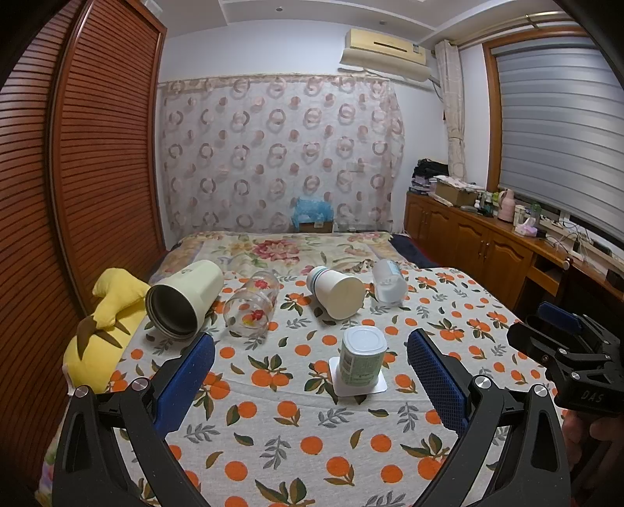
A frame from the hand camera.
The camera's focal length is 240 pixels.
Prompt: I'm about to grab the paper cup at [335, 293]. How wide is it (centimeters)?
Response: Best guess: 6 cm.

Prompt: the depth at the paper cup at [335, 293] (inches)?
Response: Depth: 14 in.

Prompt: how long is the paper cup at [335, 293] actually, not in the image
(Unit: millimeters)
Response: 98 mm end to end.

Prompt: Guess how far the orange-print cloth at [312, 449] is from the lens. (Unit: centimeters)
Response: About 18 cm from the camera.

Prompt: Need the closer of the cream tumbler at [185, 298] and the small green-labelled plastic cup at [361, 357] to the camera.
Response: Closer: the small green-labelled plastic cup

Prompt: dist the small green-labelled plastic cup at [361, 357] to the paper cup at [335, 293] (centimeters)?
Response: It's about 13 cm.

